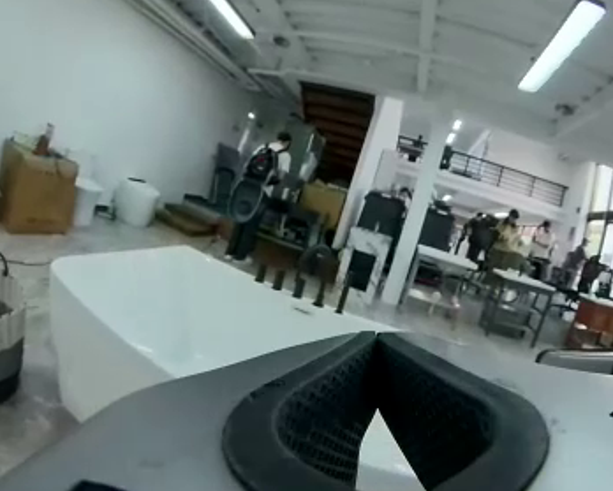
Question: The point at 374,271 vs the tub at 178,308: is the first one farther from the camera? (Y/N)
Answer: Y

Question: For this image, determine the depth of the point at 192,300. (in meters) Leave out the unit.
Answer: 1.31

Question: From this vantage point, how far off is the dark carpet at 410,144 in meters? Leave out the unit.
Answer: no dark carpet visible

